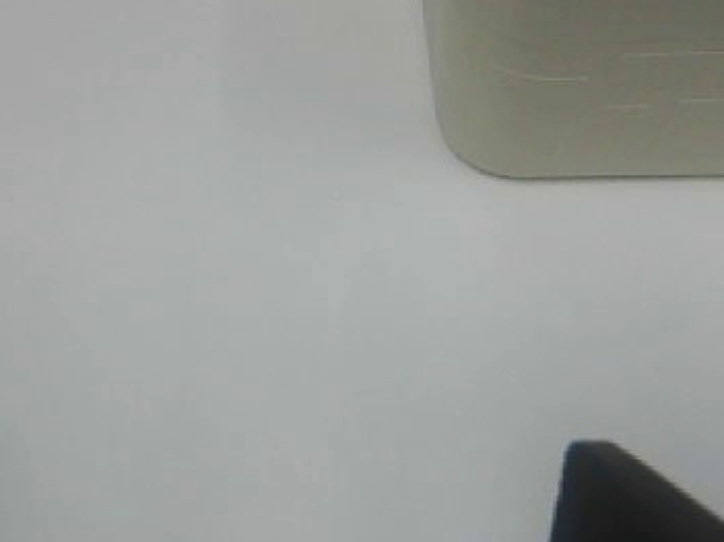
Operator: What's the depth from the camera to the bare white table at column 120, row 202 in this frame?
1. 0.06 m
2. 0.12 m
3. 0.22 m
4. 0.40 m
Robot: 4. 0.40 m
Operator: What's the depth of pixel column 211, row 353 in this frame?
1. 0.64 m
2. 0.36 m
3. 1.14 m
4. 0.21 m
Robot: 2. 0.36 m
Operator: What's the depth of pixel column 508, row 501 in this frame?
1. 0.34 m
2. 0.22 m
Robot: 1. 0.34 m
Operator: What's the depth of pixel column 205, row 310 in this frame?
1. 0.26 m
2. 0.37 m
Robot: 2. 0.37 m
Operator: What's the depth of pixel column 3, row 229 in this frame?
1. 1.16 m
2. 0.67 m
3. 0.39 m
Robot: 3. 0.39 m
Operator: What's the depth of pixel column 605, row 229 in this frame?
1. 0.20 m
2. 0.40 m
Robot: 2. 0.40 m
